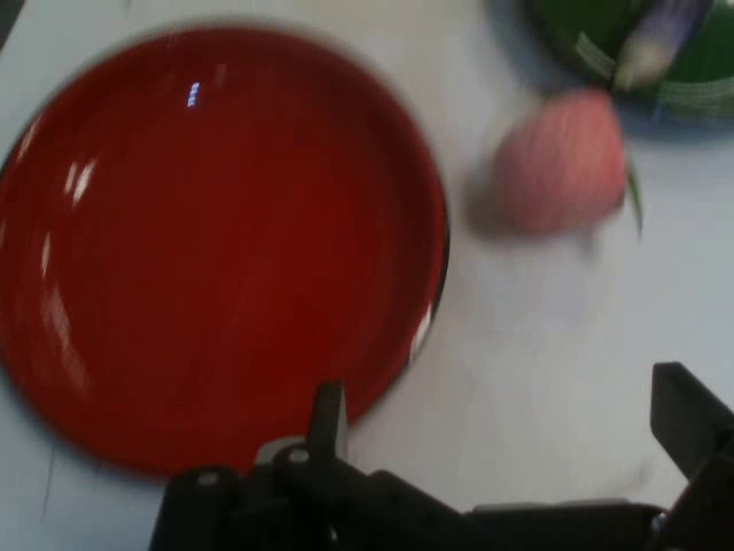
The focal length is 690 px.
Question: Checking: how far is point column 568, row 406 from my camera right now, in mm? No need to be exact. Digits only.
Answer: 372

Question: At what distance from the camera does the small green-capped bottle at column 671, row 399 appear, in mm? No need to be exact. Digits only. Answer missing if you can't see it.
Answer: missing

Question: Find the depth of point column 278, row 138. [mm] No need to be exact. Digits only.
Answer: 405

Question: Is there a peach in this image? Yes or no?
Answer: Yes.

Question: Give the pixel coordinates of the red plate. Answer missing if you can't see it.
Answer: column 219, row 241

